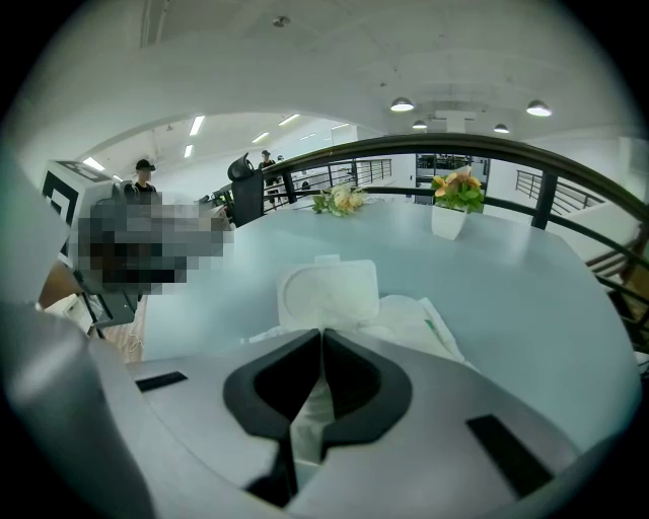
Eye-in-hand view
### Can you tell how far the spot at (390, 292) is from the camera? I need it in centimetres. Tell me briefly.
Estimated at 18.8 cm.

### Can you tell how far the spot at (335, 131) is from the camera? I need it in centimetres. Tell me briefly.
Estimated at 401.2 cm.

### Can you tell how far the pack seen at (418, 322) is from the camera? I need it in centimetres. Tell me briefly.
Estimated at 11.8 cm.

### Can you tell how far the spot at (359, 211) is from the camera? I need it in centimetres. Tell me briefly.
Estimated at 50.7 cm.

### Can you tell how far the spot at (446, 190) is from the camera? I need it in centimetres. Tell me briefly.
Estimated at 23.4 cm.

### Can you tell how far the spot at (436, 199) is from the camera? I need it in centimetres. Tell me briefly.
Estimated at 26.7 cm.

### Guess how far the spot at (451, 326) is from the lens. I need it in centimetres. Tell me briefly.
Looks like 12.8 cm.

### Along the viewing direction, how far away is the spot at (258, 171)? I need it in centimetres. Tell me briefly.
I'd estimate 92.3 cm.

